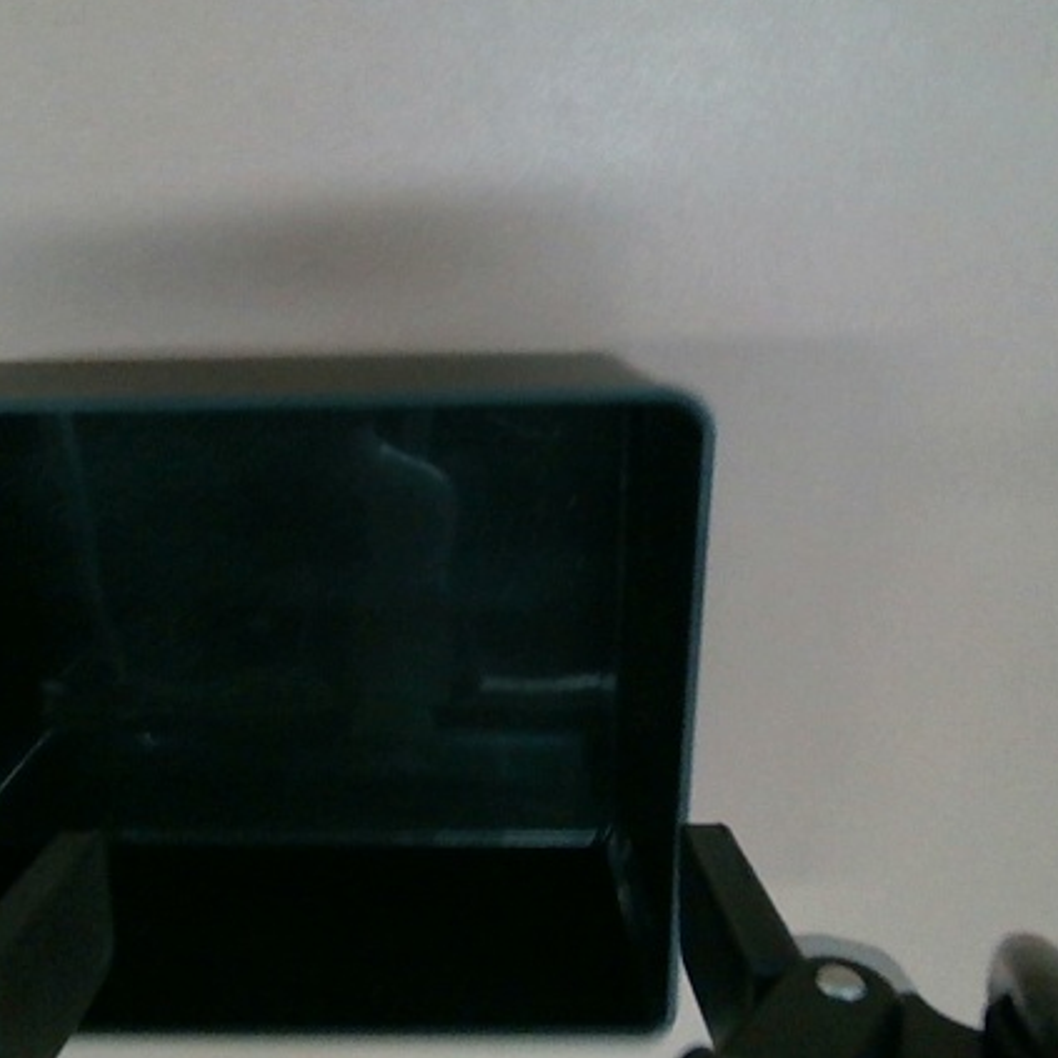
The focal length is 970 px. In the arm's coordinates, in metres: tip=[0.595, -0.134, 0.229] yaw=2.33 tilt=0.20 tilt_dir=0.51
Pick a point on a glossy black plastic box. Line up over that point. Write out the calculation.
Glossy black plastic box: pixel (333, 634)
Spot straight below the gripper: (454, 465)
Error right in the image ≈ -0.050 m
Error up in the image ≈ -0.071 m
Image right, in the arm's axes = (cos(yaw), sin(yaw)) = (cos(2.33), sin(2.33)) = (-0.688, 0.725)
Image up, in the arm's axes = (-sin(yaw), cos(yaw)) = (-0.725, -0.688)
Move = error right * image right + error up * image up = -0.050 * (-0.688, 0.725) + (-0.071) * (-0.725, -0.688) = (0.086, 0.013) m
New position = tip + move = (0.595, -0.134) + (0.086, 0.013) = (0.681, -0.121) m
Length of the move = sqrt(0.086^2 + 0.013^2) = 0.087 m
Lined up before the move (within 0.02 m)? 0.087 >= 0.02, so no
